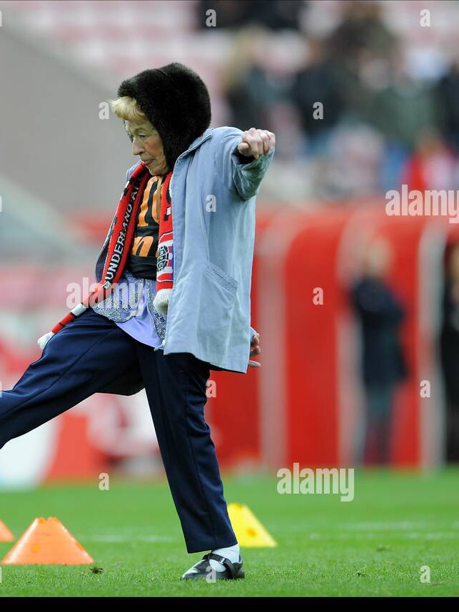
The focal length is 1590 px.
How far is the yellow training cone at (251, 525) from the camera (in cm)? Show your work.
Opposite edges: (229, 503), (263, 548)
Real size ~ 33.2 cm
Size in pixels = sqrt((263 - 229)**2 + (548 - 503)**2) = 56 px
Distance from the camera = focal length * real size / size in pixels = 1590 * 33.2 / 56 = 942.6 cm
